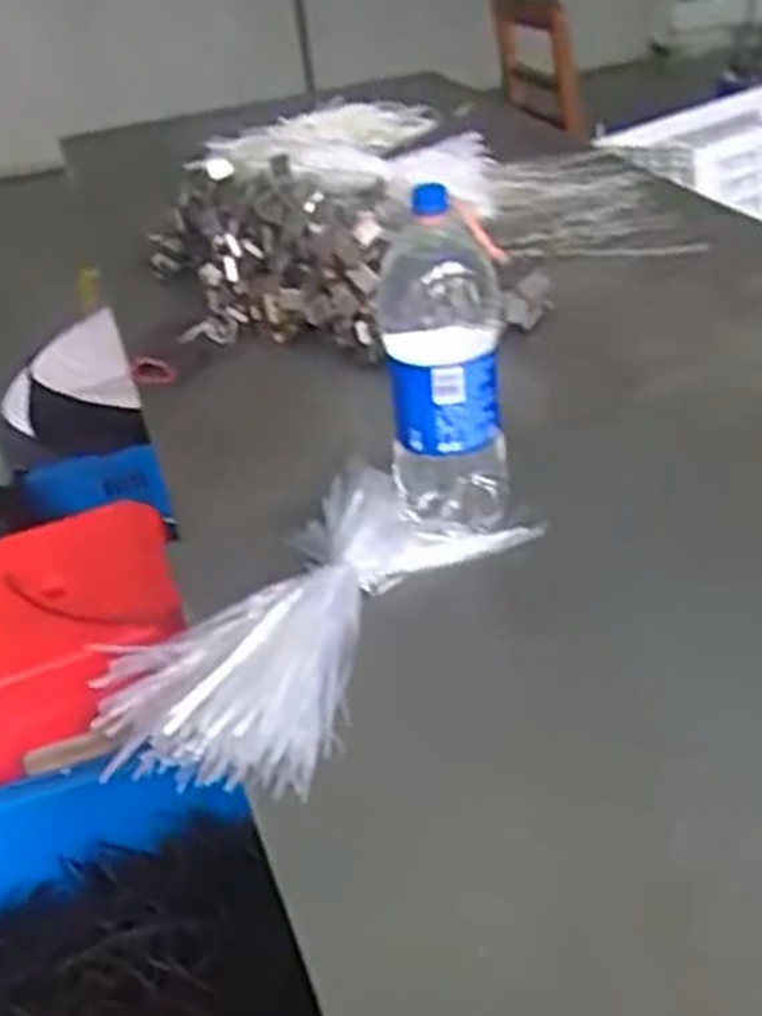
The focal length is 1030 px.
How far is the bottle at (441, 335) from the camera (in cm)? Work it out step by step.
Edges: (432, 182), (446, 519)
Actual span ≈ 30.7 cm
Span in the image = √((446 − 432)² + (519 − 182)²) = 337 px
Depth = focal length × actual span ÷ span in the image = 1030 × 30.7 ÷ 337 = 93.8 cm
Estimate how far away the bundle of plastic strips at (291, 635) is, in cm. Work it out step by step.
Edges: (384, 471), (105, 780)
Actual span ≈ 36.8 cm
Span in the image = √((384 − 105)² + (780 − 471)²) = 416 px
Depth = focal length × actual span ÷ span in the image = 1030 × 36.8 ÷ 416 = 91.1 cm
